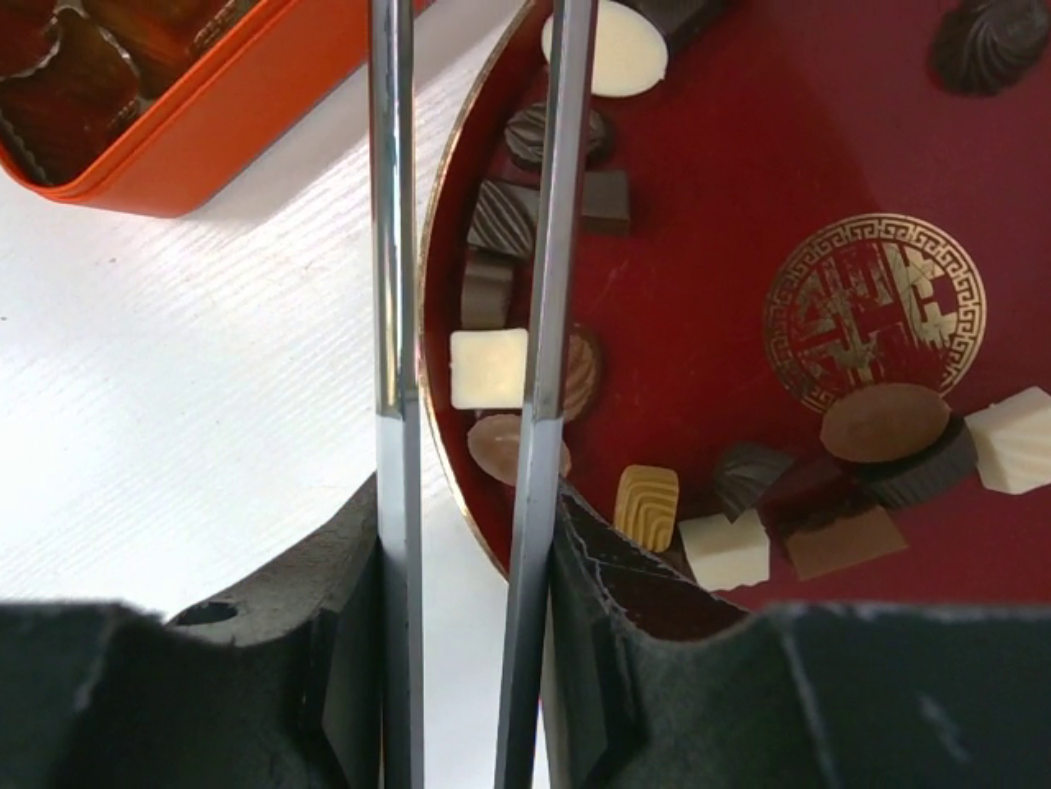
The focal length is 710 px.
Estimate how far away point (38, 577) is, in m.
0.314
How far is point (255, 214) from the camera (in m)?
0.270
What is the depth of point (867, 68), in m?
0.224
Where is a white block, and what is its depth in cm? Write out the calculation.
Pixel: (1032, 452)
Edge pixels: (1007, 400), (1041, 486)
Span in the image = sqrt((1041 - 1007)^2 + (486 - 400)^2) = 92 px
Actual span: about 2.8 cm
Distance from the camera = focal length * actual span / span in the image = 710 * 2.8 / 92 = 21.6 cm
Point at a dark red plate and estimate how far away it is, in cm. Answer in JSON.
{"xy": [798, 130], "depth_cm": 23.0}
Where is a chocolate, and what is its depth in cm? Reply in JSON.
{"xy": [997, 32], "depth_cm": 20.5}
